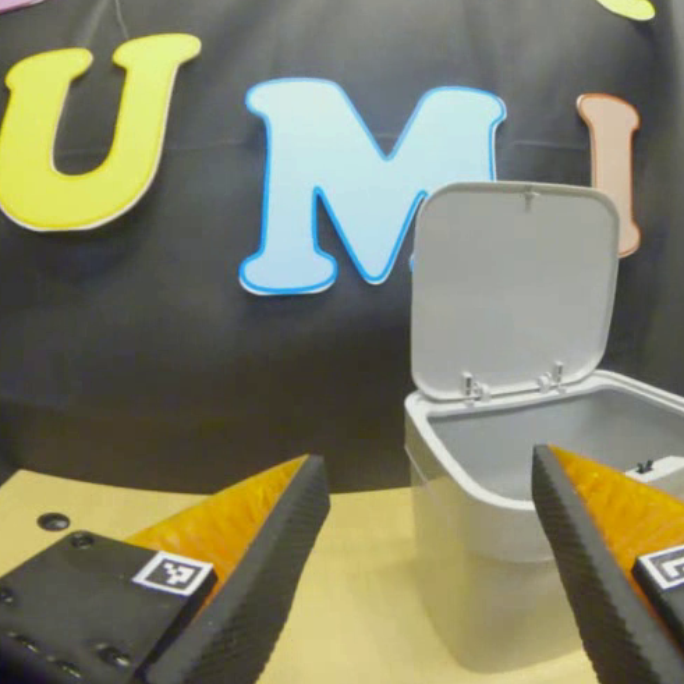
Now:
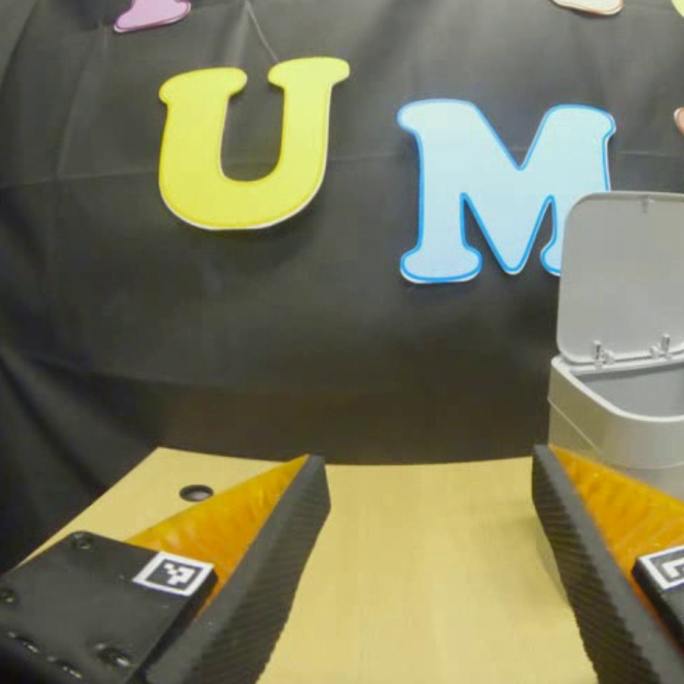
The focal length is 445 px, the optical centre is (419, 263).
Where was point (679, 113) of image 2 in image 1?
[582, 100]
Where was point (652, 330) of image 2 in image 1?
[540, 356]
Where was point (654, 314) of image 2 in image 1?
[541, 334]
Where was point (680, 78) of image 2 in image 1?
[587, 64]
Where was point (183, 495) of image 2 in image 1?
[41, 522]
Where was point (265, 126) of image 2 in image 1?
[103, 111]
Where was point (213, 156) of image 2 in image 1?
[47, 146]
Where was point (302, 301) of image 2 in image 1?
[136, 314]
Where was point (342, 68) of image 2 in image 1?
[192, 46]
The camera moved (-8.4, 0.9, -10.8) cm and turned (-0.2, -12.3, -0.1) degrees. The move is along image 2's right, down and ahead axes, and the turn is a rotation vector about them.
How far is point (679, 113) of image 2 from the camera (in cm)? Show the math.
Same point in image 1: (582, 100)
Lens distortion: too large to triangulate
Estimated depth ≈ 77.5 cm
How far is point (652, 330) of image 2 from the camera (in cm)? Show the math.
Same point in image 1: (540, 356)
Lens distortion: too large to triangulate
Estimated depth ≈ 50.0 cm
